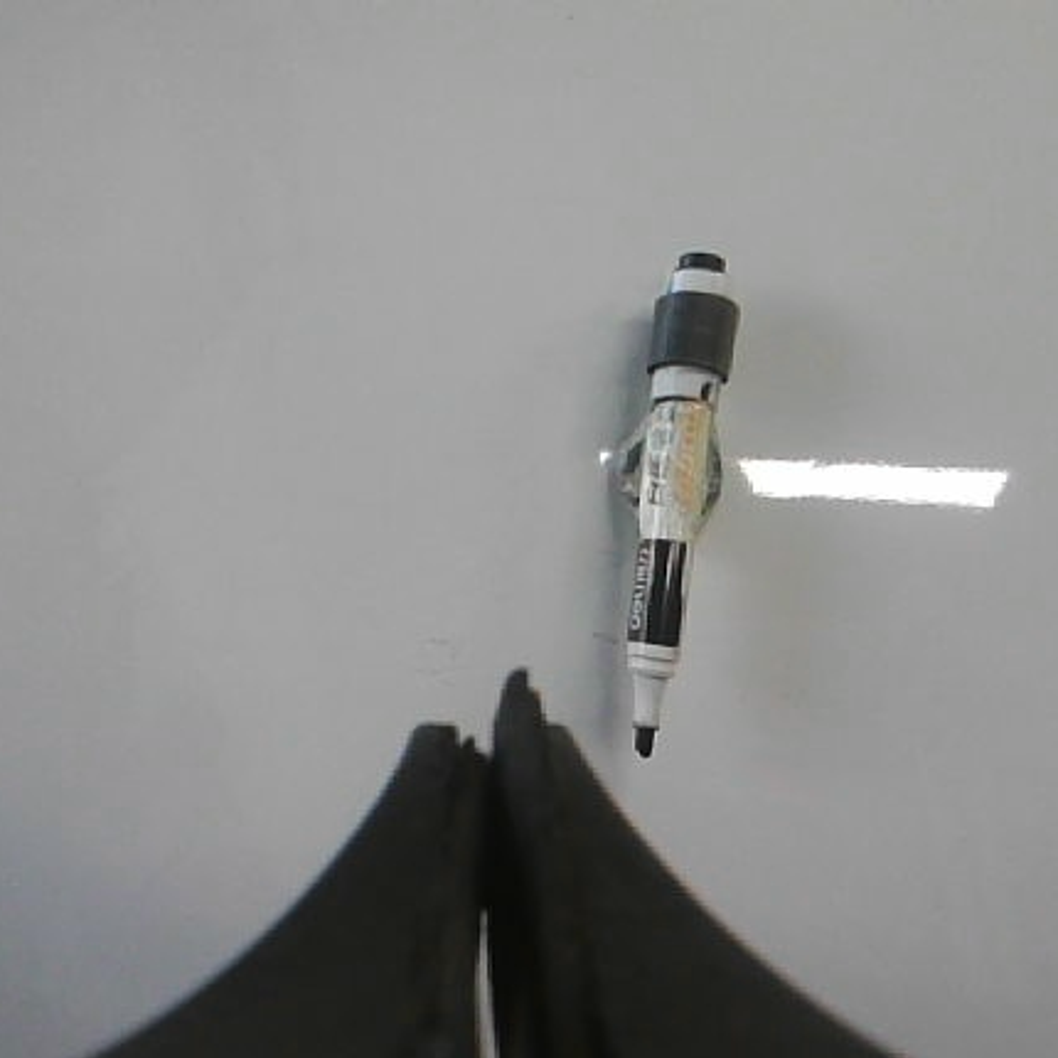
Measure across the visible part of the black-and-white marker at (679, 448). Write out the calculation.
Real span ≈ 13.9 cm
Edge pixels: (643, 753), (703, 255)
Apparent span = √((703 - 643)² + (753 - 255)²) = 502 px
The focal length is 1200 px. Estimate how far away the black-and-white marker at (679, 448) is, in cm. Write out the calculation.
Depth = focal length × real span / apparent span = 1200 × 13.9 / 502 = 33.2 cm
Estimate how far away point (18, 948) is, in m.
0.359
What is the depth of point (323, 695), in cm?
35.3
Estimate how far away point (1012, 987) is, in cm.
34.7
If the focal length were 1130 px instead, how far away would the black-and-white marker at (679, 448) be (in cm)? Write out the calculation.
Depth = focal length × real span / apparent span = 1130 × 13.9 / 502 = 31.3 cm
